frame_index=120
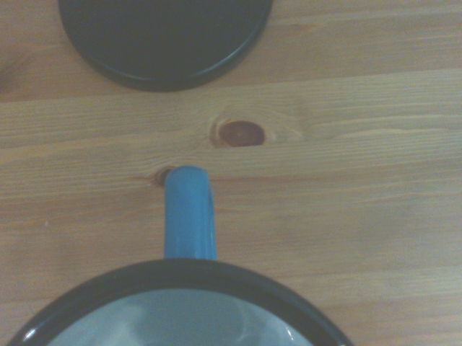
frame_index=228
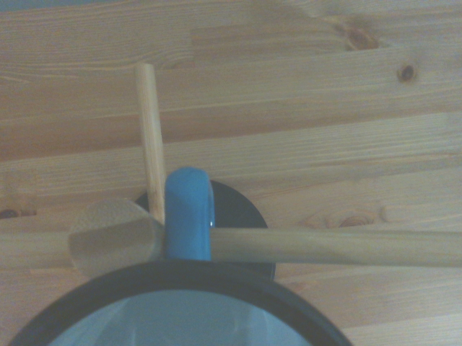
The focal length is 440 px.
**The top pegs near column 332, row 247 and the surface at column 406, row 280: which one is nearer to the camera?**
The top pegs near column 332, row 247

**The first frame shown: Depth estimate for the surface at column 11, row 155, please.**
About 300 mm

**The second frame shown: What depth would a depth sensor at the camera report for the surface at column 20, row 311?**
About 401 mm

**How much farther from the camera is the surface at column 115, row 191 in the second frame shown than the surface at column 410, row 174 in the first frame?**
133 mm

